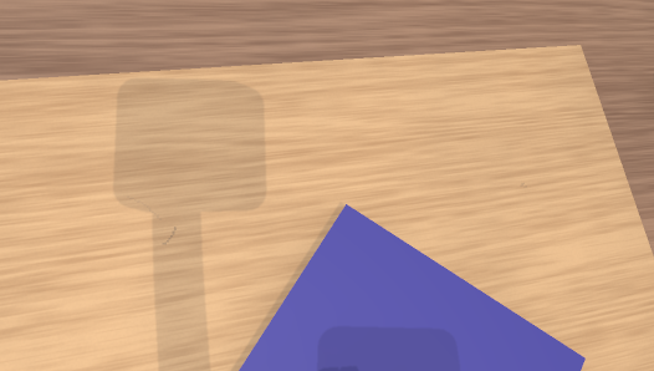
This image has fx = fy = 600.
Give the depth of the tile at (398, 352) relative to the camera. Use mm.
194 millimeters
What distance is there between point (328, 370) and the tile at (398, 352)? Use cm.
2.4 centimeters
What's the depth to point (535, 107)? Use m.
0.248 meters
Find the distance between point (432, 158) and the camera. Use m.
0.231 meters
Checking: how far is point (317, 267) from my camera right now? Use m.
0.199 meters
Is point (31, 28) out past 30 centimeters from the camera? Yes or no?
no
